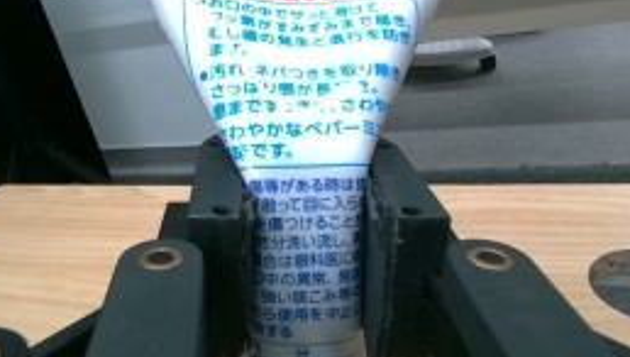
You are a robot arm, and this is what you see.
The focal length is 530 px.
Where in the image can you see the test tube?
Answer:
I don't see a test tube.
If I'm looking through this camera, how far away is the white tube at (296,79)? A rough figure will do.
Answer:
9 cm
